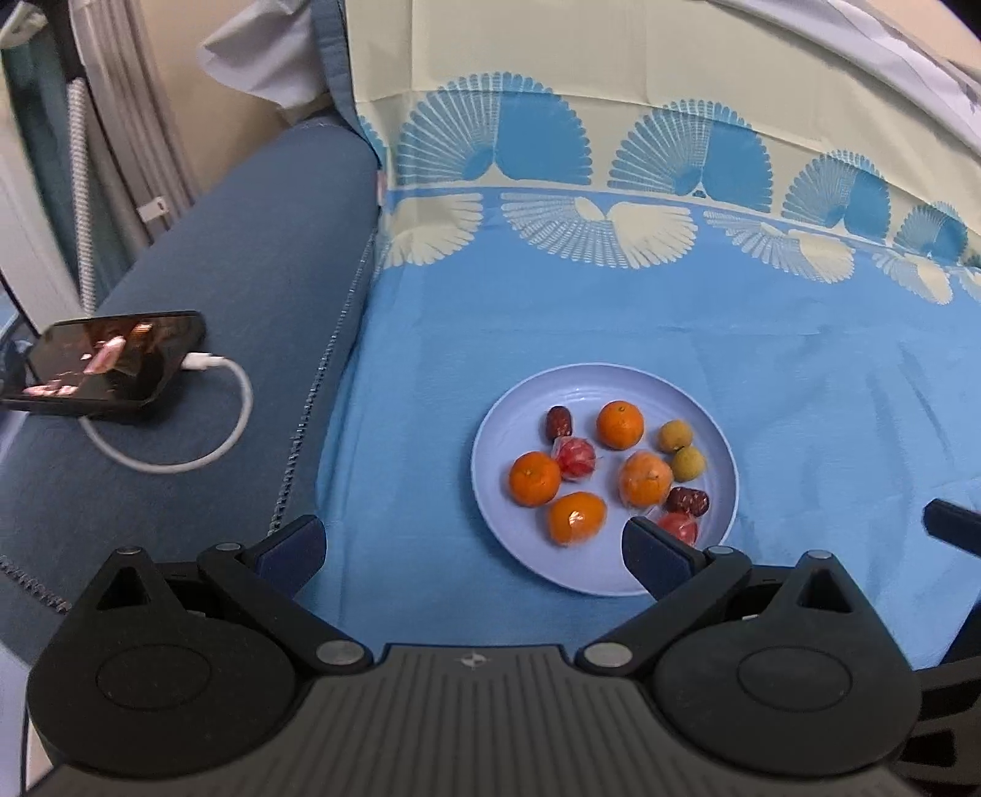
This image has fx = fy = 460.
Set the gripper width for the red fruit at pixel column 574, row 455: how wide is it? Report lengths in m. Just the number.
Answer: 0.030
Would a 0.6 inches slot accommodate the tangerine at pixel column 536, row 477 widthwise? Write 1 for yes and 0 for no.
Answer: 0
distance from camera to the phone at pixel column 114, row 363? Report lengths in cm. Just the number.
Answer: 20.0
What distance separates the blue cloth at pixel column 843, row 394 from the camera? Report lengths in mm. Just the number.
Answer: 367
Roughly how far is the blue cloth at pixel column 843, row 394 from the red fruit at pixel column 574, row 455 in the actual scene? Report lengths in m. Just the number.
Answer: 0.324
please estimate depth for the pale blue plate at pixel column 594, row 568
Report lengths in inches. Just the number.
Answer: 11.3
